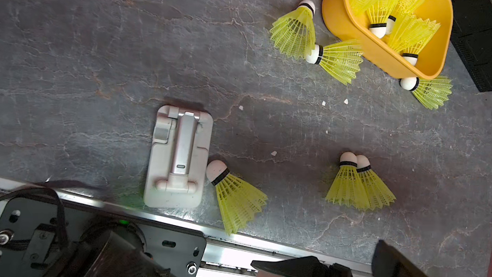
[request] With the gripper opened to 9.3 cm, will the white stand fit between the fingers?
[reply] Yes
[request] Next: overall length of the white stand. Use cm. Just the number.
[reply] 11
